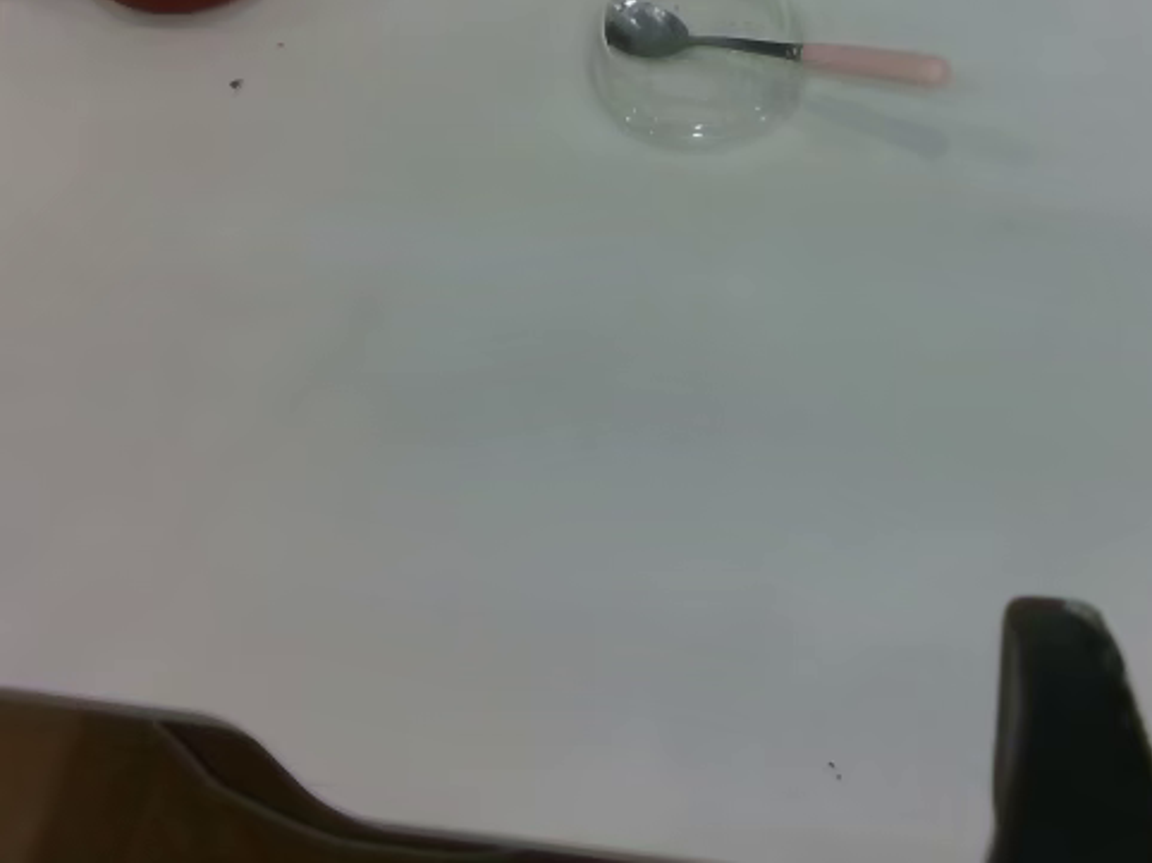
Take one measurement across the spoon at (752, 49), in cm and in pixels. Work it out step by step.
True span: about 12.7 cm
Endpoints: (605, 18), (920, 85)
Apparent span = sqrt((920 - 605)^2 + (85 - 18)^2) = 322 px
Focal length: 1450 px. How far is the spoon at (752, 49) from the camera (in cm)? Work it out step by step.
Distance = focal length * true span / apparent span = 1450 * 12.7 / 322 = 57.2 cm
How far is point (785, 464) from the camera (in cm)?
49.3
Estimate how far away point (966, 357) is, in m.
0.51
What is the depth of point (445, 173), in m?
0.55
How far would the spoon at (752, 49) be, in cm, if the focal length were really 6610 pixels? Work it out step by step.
Distance = focal length * true span / apparent span = 6610 * 12.7 / 322 = 260.7 cm
